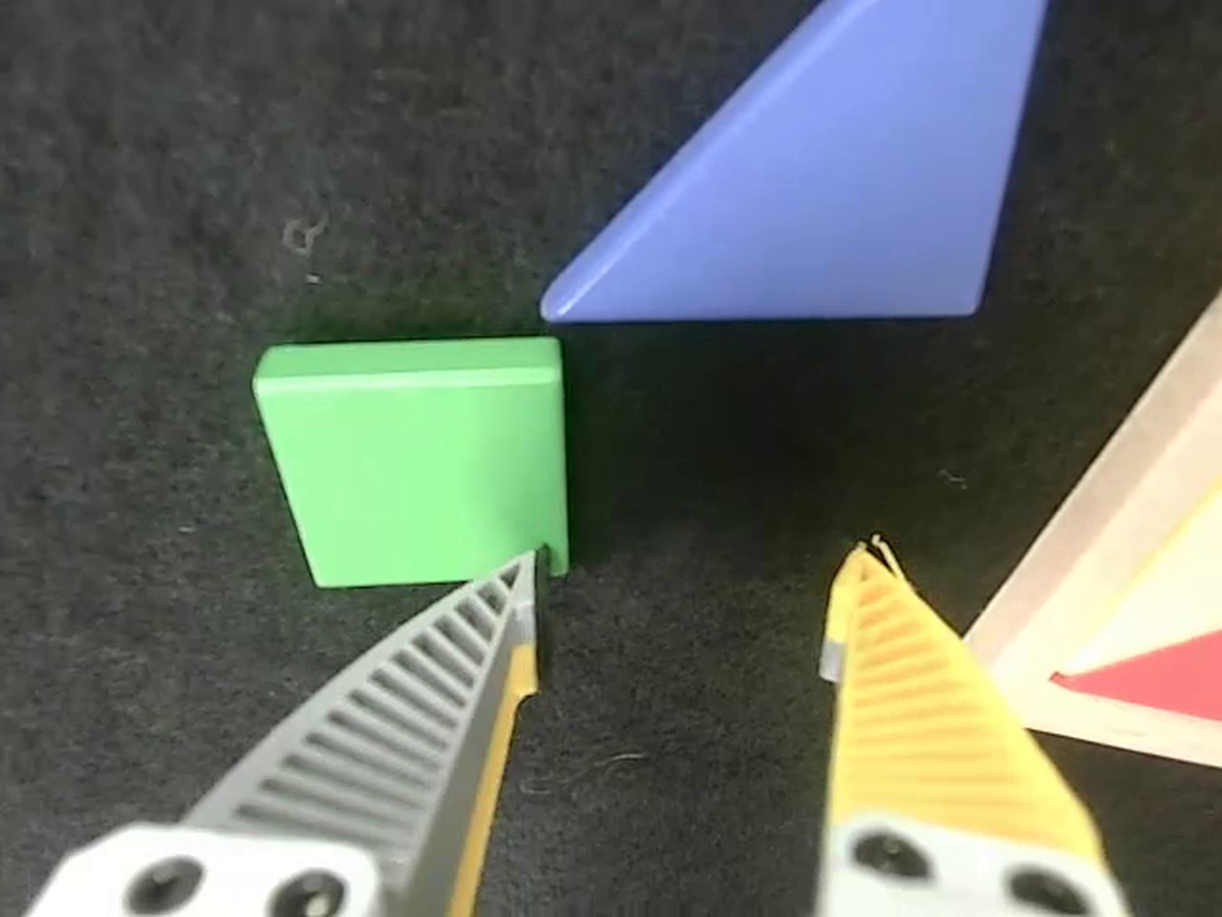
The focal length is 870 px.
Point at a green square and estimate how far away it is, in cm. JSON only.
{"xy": [411, 461], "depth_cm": 10.8}
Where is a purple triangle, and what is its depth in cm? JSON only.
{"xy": [841, 182], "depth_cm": 8.8}
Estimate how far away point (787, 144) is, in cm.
8.6
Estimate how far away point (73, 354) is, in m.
0.109
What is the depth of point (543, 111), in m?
0.091
